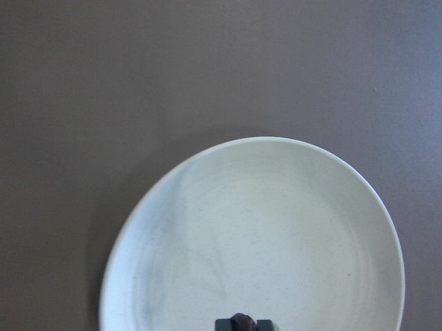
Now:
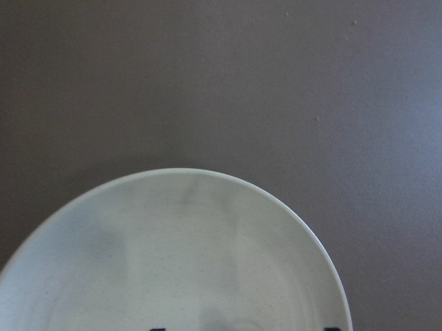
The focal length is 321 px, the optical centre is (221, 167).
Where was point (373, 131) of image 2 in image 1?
[425, 100]
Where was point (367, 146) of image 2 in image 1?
[419, 114]
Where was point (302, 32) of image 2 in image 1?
[362, 8]
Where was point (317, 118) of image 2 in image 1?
[374, 89]
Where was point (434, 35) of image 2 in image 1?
out of view
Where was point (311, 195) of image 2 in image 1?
[367, 158]
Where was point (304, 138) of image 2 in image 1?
[363, 108]
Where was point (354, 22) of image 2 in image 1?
out of view
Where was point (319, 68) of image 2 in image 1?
[377, 42]
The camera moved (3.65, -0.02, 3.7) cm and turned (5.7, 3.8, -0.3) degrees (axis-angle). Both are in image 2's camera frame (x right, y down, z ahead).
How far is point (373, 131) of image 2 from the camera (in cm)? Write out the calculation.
In image 1: (425, 100)
Lens distortion: small
Without the rotation = (425, 100) rotated by (-5.7, -3.8, 0.3) degrees = (394, 136)
Disparity in x = 394 - 373 = 21 px
Pixels from centre = 394 - 221 = 173 px
Depth = (focal length * move right - pixels from centre * move ahead) / disparity = (321 * 3.65 - 173 * 3.7) / 21 = (1171.65 - 640.1) / 21 = 531.55 / 21 = 25.3 cm
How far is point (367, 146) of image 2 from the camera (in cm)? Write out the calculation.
In image 1: (419, 114)
Lens distortion: small
Without the rotation = (419, 114) rotated by (-5.7, -3.8, 0.3) degrees = (389, 149)
Disparity in x = 389 - 367 = 22 px
Pixels from centre = 389 - 221 = 168 px
Depth = (focal length * move right - pixels from centre * move ahead) / disparity = (321 * 3.65 - 168 * 3.7) / 22 = (1171.65 - 621.6) / 22 = 550.05 / 22 = 25.0 cm
